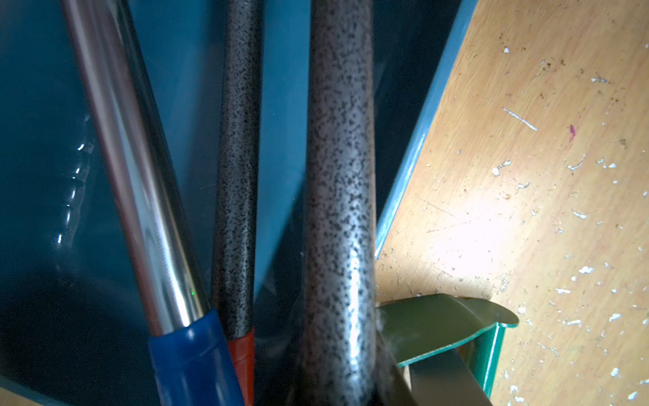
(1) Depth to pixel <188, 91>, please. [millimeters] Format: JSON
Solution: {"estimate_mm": 175}
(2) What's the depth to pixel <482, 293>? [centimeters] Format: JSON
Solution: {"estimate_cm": 19.9}
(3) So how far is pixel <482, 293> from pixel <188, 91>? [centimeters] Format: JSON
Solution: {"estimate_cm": 28.9}
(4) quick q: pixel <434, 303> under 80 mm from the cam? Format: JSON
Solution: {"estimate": false}
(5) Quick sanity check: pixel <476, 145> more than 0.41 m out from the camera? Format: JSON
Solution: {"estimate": false}
